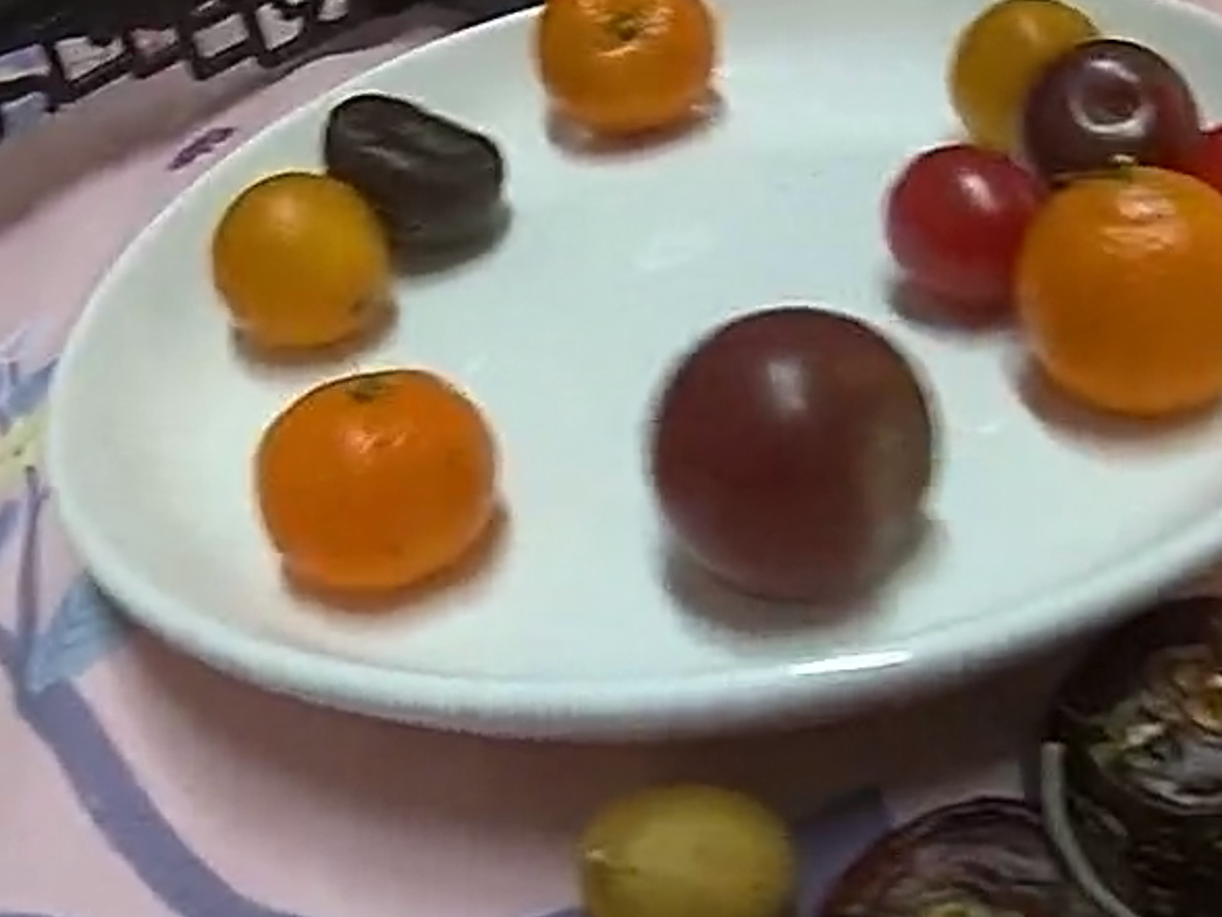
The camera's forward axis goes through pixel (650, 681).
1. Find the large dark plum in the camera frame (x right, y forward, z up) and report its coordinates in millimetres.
(18, 160, 19)
